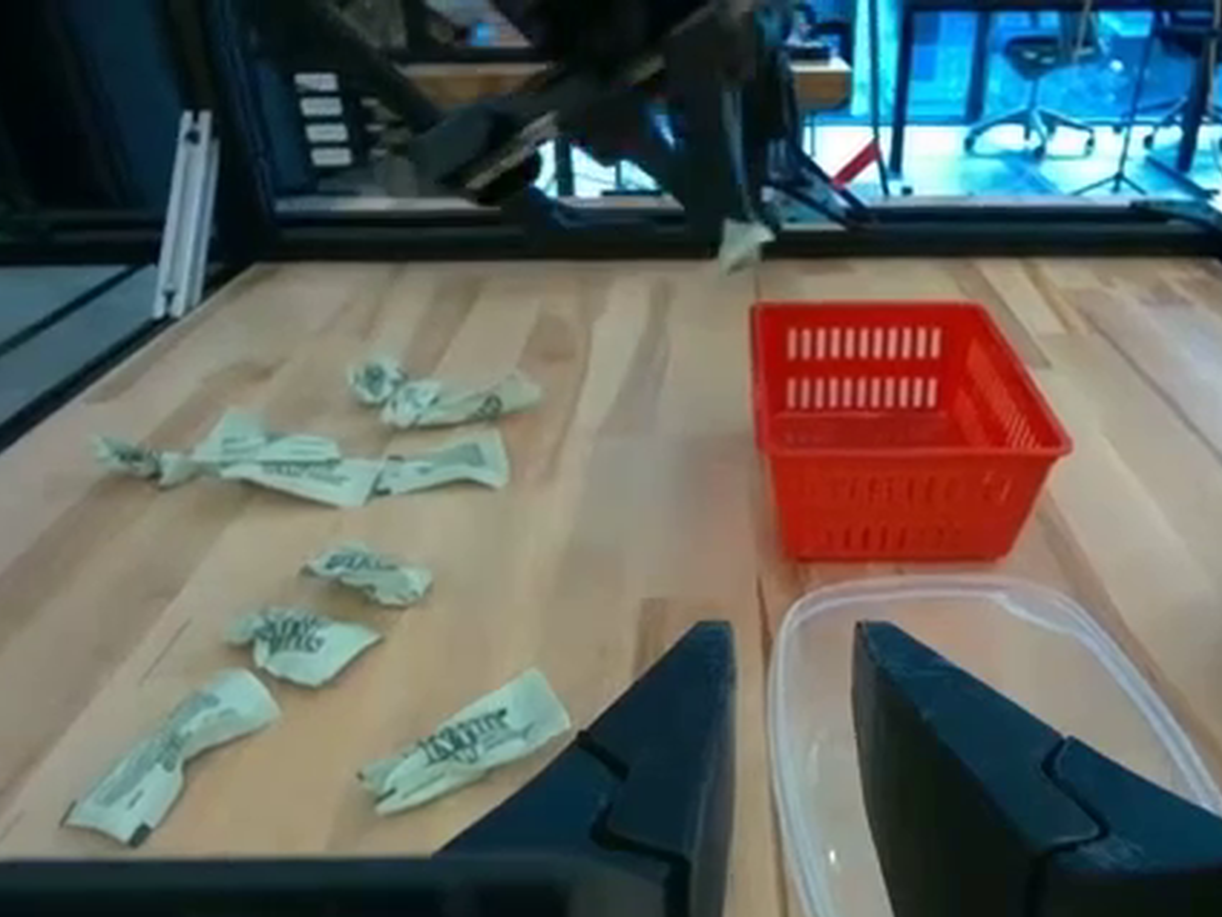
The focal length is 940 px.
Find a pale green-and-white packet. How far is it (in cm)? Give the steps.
Location: (510, 722)
Edge pixels: (375, 803), (555, 696)
Size in pixels = sqrt((555 - 375)^2 + (803 - 696)^2) = 209 px
True size: about 5.9 cm
Distance = focal length * true size / size in pixels = 940 * 5.9 / 209 = 26.5 cm
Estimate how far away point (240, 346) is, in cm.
56.0
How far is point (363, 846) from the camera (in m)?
0.257
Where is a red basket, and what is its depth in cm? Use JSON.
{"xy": [938, 403], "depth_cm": 46.9}
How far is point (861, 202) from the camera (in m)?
0.715
